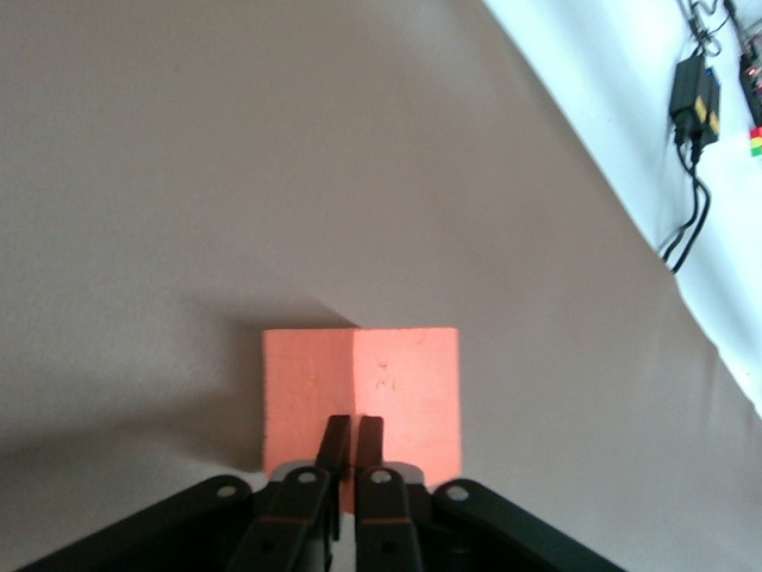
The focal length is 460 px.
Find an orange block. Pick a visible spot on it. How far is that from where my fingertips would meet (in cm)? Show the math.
Where the fingertips would meet: at (355, 465), depth ≈ 16.4 cm
Orange block: at (395, 375), depth ≈ 17.3 cm
Ahead = object depth - fingertip depth = 17.3 - 16.4 = 0.9 cm
Right of the fingertips ≈ 1.4 cm
Down from the fingertips ≈ -3.1 cm
Straight-line distance = √(ahead² + right² + down²) = √(0.9² + 1.4² + (-3.1)²) = 3.5 cm
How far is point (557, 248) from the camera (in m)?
0.36
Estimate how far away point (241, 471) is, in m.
0.19
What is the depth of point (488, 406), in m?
0.29
